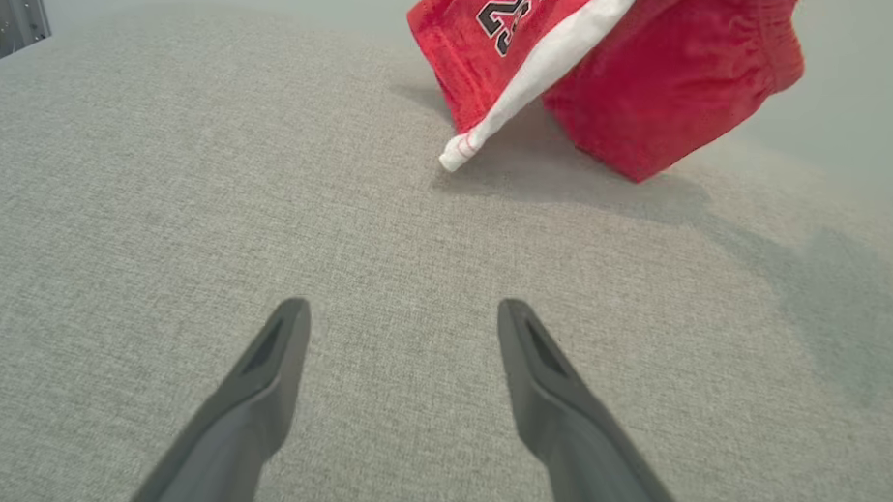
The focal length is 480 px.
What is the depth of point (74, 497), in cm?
13.4
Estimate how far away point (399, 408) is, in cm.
16.5
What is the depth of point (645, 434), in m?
0.173
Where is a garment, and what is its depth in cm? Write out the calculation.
Position in the image: (648, 40)
Edges: (432, 67), (802, 67)
Size in pixels = 802 − 432 = 370 px
Actual size ≈ 17.7 cm
Distance = focal length × actual size / size in pixels = 480 × 17.7 / 370 = 23.0 cm
